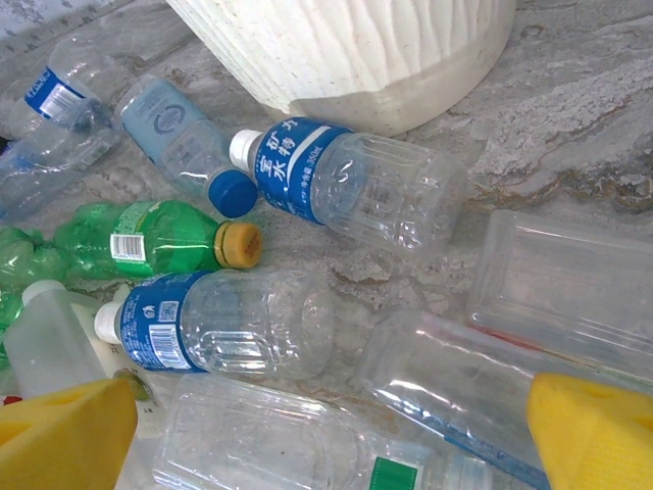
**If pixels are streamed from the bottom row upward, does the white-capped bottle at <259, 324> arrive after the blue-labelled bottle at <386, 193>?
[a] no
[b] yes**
a

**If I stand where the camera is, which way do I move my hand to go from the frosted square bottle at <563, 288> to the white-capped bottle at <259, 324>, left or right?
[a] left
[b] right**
a

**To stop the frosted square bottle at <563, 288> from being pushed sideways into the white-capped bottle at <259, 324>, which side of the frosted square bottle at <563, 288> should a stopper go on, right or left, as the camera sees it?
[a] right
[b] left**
b

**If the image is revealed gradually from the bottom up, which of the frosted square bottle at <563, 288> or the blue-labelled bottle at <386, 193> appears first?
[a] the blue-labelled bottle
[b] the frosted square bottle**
b

